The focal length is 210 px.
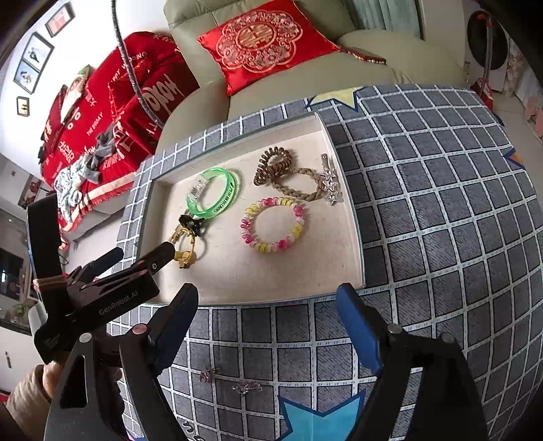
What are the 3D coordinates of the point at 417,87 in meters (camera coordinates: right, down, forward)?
(0.243, -0.231, 0.207)

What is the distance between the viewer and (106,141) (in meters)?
0.888

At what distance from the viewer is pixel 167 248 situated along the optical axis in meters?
0.184

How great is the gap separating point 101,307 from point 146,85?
42.15 inches

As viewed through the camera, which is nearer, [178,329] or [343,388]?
[178,329]

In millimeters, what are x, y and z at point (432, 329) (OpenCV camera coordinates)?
(152, 89, 129)

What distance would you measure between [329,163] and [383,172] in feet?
0.207

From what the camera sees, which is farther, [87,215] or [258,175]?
[87,215]

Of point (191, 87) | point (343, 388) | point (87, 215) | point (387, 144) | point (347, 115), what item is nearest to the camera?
point (343, 388)

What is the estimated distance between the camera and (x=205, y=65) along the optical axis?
2.224 ft

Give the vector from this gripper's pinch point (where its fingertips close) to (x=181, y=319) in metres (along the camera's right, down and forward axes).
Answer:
(-0.041, 0.006, -0.042)

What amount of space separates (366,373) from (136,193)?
512 millimetres

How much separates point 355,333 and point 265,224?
167 mm

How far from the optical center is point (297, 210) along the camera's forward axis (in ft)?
0.712

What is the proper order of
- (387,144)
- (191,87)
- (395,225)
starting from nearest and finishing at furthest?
(395,225)
(387,144)
(191,87)

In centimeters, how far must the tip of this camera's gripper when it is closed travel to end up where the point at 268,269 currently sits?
8.5

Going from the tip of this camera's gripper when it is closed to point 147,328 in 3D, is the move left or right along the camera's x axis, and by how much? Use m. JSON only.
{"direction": "left", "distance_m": 0.050}

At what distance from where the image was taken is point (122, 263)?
341 millimetres

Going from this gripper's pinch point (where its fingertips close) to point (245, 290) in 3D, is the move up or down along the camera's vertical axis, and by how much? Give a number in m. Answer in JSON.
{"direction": "down", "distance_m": 0.027}

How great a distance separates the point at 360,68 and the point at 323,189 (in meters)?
0.449

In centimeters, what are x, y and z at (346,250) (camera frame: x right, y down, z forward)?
(7.7, 1.9, 19.0)

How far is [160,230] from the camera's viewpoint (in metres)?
0.311

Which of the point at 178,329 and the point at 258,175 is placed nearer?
the point at 178,329

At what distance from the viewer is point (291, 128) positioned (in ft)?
0.817

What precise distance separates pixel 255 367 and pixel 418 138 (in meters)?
0.328

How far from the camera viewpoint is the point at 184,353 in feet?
0.726

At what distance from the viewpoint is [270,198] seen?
0.234 metres
